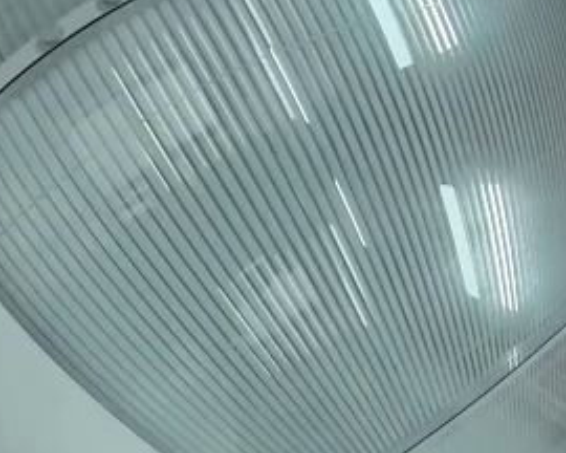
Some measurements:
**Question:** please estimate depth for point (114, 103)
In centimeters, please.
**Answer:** 45.5 centimeters

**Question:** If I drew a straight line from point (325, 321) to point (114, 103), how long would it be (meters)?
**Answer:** 0.489 meters

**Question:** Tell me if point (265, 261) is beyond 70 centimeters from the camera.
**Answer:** No

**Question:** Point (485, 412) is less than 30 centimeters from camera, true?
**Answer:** No

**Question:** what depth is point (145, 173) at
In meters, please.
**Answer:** 0.477 meters

